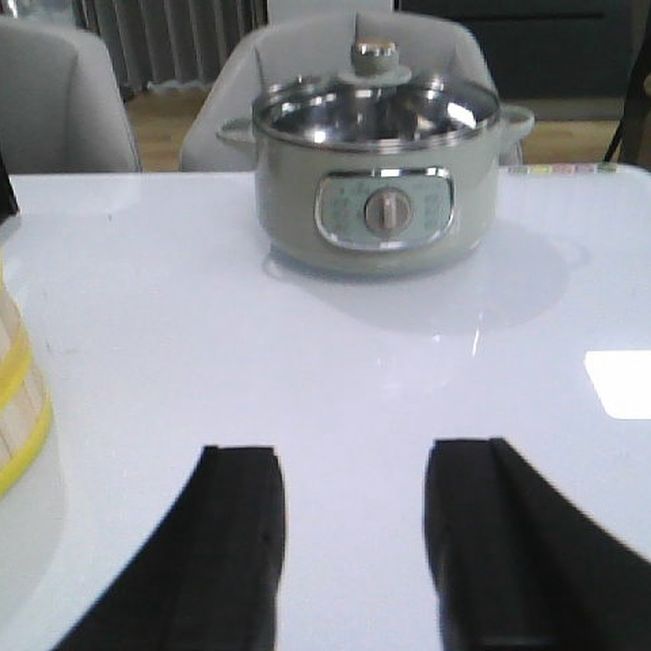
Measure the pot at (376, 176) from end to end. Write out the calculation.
Actual span: about 25.0 cm
Edges: (252, 107), (491, 220)
Apparent span = sqrt((491 - 252)^2 + (220 - 107)^2) = 264 px
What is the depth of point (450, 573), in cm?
8.7
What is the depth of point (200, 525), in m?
0.09
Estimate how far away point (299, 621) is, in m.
0.34
